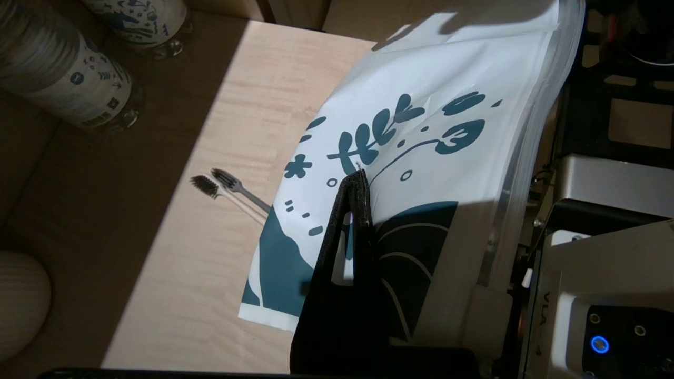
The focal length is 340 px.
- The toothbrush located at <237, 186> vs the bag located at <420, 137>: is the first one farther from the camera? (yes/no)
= Yes
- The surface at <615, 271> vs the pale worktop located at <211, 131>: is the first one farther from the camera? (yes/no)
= No
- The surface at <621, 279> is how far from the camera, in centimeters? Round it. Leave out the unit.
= 22
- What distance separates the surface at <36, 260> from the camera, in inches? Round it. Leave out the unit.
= 12
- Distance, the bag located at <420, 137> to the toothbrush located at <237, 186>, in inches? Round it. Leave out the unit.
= 9
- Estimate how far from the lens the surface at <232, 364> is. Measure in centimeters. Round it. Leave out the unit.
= 26
